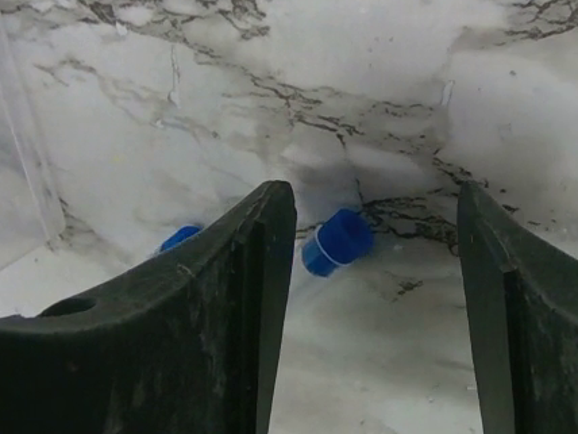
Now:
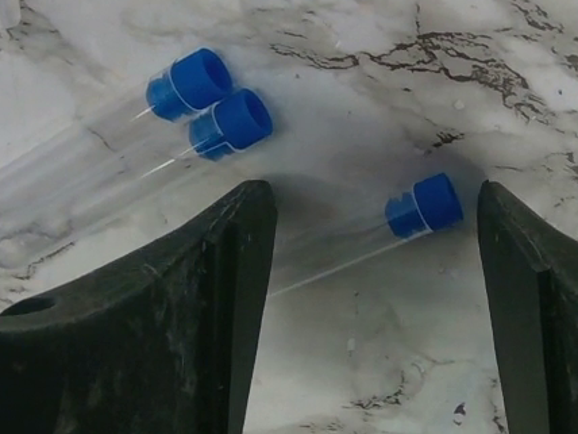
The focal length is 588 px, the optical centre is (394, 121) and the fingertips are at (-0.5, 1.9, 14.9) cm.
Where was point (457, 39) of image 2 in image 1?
[397, 204]
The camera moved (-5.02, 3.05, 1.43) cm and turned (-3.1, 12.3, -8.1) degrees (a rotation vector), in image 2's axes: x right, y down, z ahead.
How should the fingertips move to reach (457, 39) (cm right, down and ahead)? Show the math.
In image 1: (397, 204)
Lens distortion: small
Without the rotation = (397, 204) rotated by (3.1, -12.3, 8.1) degrees = (260, 164)
Shift in x = 260 − 457 = -197 px
Pixels from centre = 260 − 394 = -134 px
Depth = (focal length × move right − pixels from centre × move ahead) ÷ shift = (588 × (-5.02) − (-134) × 1.43) ÷ (-197) = (-2951.76 − (-191.62)) ÷ (-197) = -2760.14 ÷ (-197) = 14.0 cm
Right of the camera = (x − centre x) × depth ÷ focal length = (457 − 394) × 14.0 ÷ 588 = 1.5 cm
Down from the camera = (y − centre y) × depth ÷ focal length = (39 − 121) × 14.0 ÷ 588 = -2.0 cm
Offset = (right, down, depth) − fingertips = (1.5, -2.0, 14.0) − (-0.5, 1.9, 14.9) = (2.0, -3.9, -0.9) cm
Between the fingers? no
